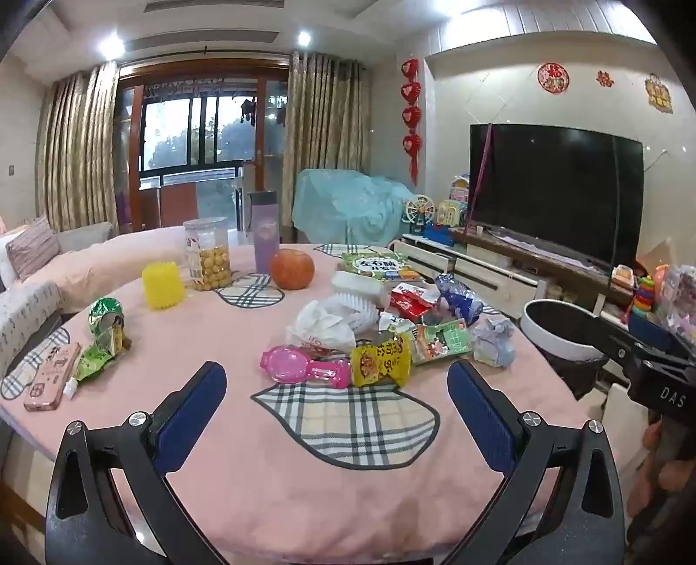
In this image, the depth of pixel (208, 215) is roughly 3.59 m.
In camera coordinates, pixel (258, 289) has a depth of 0.53 m.
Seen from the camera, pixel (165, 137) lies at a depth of 2.88 m.
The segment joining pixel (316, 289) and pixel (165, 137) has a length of 4.01 m.
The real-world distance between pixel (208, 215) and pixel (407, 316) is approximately 3.94 m.
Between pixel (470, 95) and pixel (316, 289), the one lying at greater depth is pixel (470, 95).
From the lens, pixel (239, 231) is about 3.76 m away.
